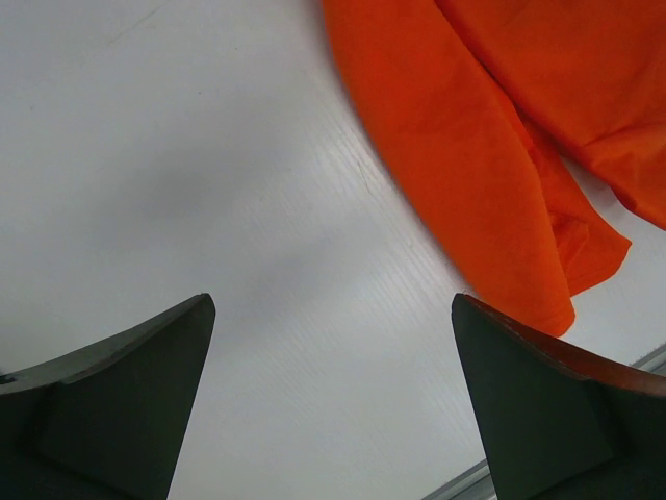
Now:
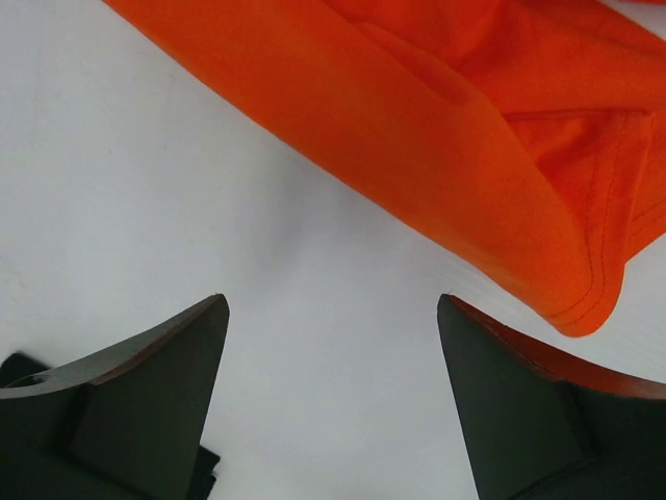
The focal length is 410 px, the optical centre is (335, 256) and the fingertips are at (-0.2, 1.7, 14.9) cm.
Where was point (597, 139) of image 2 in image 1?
[561, 228]
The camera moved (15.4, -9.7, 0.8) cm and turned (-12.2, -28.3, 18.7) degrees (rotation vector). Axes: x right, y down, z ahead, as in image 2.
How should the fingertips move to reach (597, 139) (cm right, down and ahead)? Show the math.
Same point in image 1: (561, 228)
Lens distortion: small
Without the rotation = (561, 228) rotated by (12.2, 28.3, -18.7) degrees = (946, -85)
Shift in x = 946 - 597 = 349 px
Pixels from centre = 946 - 335 = 611 px
Depth = (focal length * move right - pixels from centre * move ahead) / shift = (410 * 15.4 - 611 * 0.8) / 349 = (6314 - 488.8) / 349 = 5825.2 / 349 = 16.7 cm
Right of the camera = (x - centre x) * depth / focal length = (597 - 335) * 16.7 / 410 = 10.7 cm
Down from the camera = (y - centre y) * depth / focal length = (139 - 256) * 16.7 / 410 = -4.8 cm
From the fingertips = (right, down, depth) - fingertips = (10.7, -4.8, 16.7) - (-0.2, 1.7, 14.9) = (10.9, -6.5, 1.8) cm
Between the fingers? no
